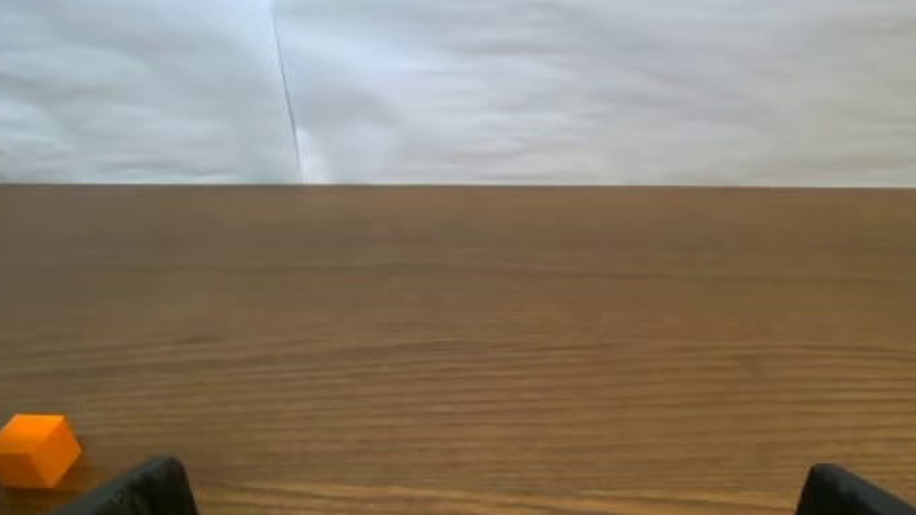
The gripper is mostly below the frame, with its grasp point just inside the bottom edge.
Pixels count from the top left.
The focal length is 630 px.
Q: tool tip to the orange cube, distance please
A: approx. 312 mm
